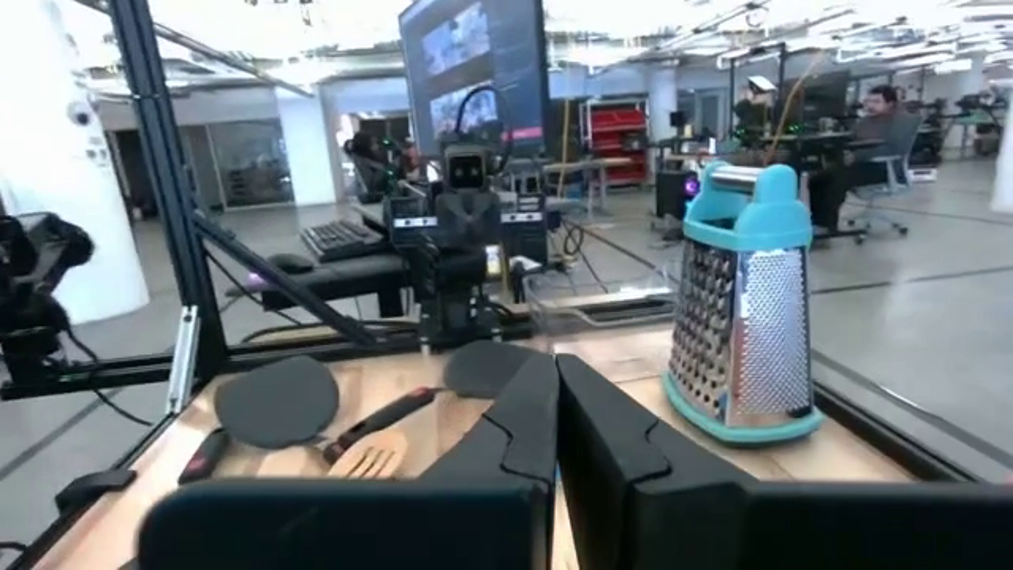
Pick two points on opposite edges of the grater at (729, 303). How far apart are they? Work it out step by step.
Physical size ~ 12.4 cm
Opposite edges: (676, 306), (807, 300)
Size in pixels = sqrt((807 - 676)**2 + (306 - 300)**2) = 131 px
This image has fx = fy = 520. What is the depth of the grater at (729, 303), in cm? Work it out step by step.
Distance = focal length * physical size / size in pixels = 520 * 12.4 / 131 = 49.2 cm
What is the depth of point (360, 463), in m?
0.47
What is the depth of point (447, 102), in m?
1.27
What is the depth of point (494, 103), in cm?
107.5
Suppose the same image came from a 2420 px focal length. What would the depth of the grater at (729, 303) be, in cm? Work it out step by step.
Distance = focal length * physical size / size in pixels = 2420 * 12.4 / 131 = 229.1 cm
